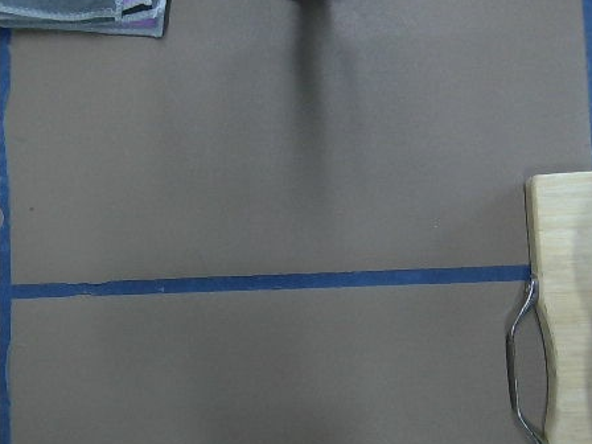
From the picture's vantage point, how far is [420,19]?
0.417 metres

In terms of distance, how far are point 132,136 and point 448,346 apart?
25.5 cm

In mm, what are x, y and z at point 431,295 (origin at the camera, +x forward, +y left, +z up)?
(398, -88, -48)

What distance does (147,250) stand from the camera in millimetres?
414

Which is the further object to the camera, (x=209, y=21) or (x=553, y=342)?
(x=209, y=21)

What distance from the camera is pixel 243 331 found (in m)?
0.404

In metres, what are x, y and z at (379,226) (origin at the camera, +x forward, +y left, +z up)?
(0.405, -0.055, -0.003)

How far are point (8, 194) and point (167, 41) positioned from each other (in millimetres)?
155

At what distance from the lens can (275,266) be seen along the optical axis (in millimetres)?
407

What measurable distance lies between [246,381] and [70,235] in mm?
158

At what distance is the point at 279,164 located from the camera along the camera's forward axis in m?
0.414

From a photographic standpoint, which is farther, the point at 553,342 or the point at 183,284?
the point at 183,284

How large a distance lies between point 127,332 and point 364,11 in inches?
10.63

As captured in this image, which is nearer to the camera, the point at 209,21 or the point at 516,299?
the point at 516,299

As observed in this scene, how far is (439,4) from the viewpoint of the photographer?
0.417 metres

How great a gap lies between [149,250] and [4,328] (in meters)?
0.117

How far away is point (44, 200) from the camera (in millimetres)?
423

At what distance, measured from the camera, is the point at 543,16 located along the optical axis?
412 mm

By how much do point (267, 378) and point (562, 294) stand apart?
0.630ft

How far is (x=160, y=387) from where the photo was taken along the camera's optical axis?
40.4cm

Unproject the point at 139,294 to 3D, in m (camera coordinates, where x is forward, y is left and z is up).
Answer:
(0.411, 0.107, -0.049)
